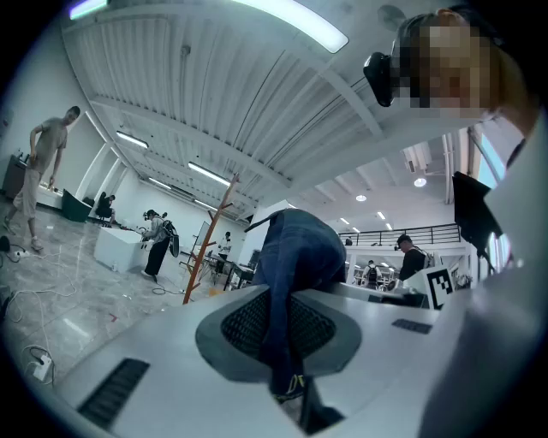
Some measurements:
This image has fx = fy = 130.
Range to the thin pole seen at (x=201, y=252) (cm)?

From the viewpoint of this photo, the thin pole seen at (x=201, y=252) is 78.9 centimeters away.

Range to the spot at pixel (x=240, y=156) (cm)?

From the viewpoint of this photo, the spot at pixel (x=240, y=156) is 235.6 centimeters away.

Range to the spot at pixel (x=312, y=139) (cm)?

From the viewpoint of this photo, the spot at pixel (x=312, y=139) is 171.9 centimeters away.

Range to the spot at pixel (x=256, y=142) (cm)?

From the viewpoint of this photo, the spot at pixel (x=256, y=142) is 207.0 centimeters away.

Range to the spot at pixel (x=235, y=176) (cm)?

From the viewpoint of this photo, the spot at pixel (x=235, y=176) is 97.4 centimeters away.

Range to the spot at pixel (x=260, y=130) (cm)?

From the viewpoint of this photo, the spot at pixel (x=260, y=130) is 181.3 centimeters away.

